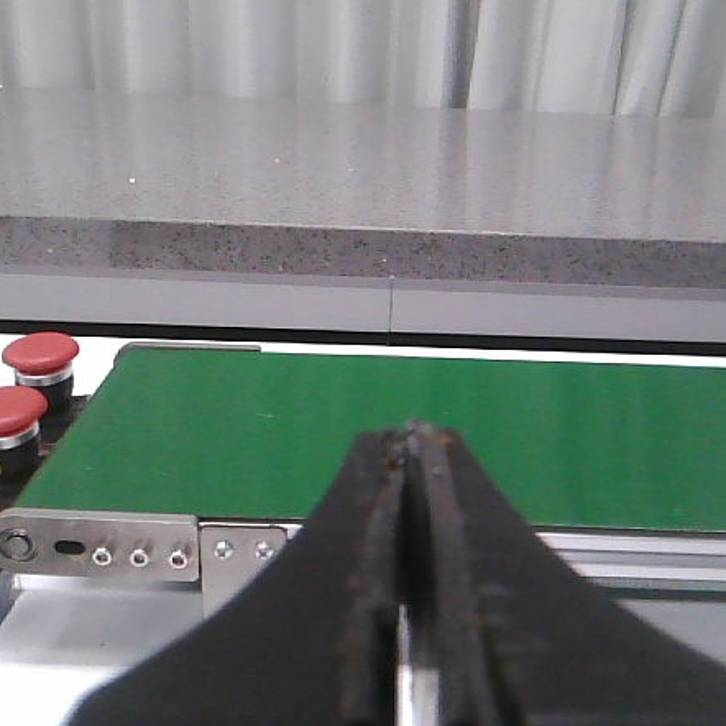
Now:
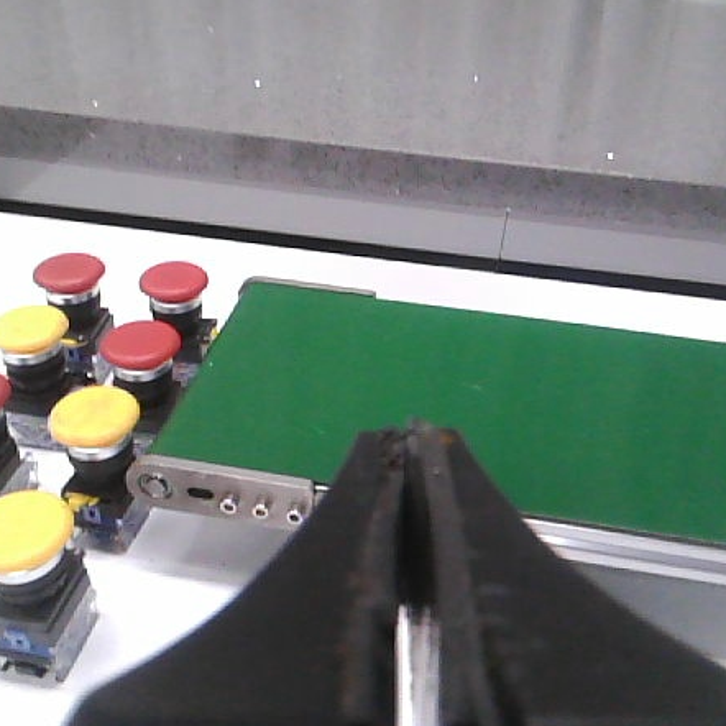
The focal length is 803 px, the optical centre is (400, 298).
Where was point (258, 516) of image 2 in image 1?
[137, 564]
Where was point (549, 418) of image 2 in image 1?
hidden
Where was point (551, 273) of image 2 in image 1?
[441, 340]
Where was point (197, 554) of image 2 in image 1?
[72, 637]
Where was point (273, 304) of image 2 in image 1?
[156, 362]
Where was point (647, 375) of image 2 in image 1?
[540, 395]
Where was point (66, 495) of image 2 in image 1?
out of view
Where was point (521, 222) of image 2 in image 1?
[406, 290]
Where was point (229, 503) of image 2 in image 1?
[102, 553]
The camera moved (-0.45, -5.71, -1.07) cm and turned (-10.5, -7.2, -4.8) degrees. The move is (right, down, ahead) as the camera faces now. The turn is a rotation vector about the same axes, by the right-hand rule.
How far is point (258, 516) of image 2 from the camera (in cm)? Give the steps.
Match in image 1: (137, 564)
Lens distortion: small
Without the rotation = (137, 564) rotated by (10.5, 7.2, 4.8) degrees = (239, 386)
Parallax in y = 386 - 516 = -130 px
Pixels from centre = 386 - 298 = 88 px
Depth = (focal length * move down - pixels from centre * move ahead) / parallax = (803 * (-5.71) - 88 * (-1.07)) / (-130) = (-4585.13 - (-94.16)) / (-130) = -4490.97 / (-130) = 34.5 cm
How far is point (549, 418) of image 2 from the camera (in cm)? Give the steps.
Match in image 1: hidden, so can't triangulate
Depth by eye ~ 38.5 cm
